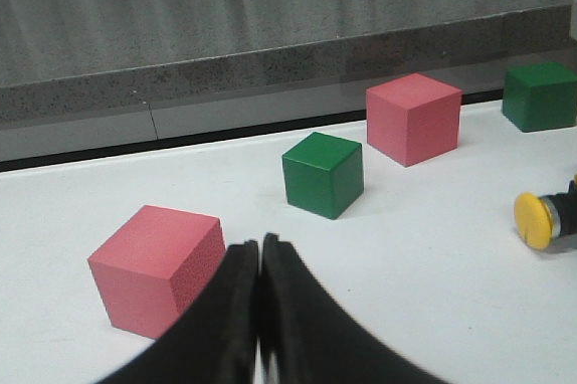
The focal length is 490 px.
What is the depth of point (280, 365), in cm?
8.1
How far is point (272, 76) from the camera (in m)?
0.511
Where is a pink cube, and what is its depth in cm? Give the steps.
Pixel: (159, 260)
Opposite edges: (108, 313), (205, 215)
Size in pixels = √((205 − 108)² + (313 − 215)²) = 138 px
Real size ≈ 8.9 cm
Depth = focal length × real size ÷ size in pixels = 490 × 8.9 ÷ 138 = 31.6 cm
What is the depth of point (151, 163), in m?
0.526
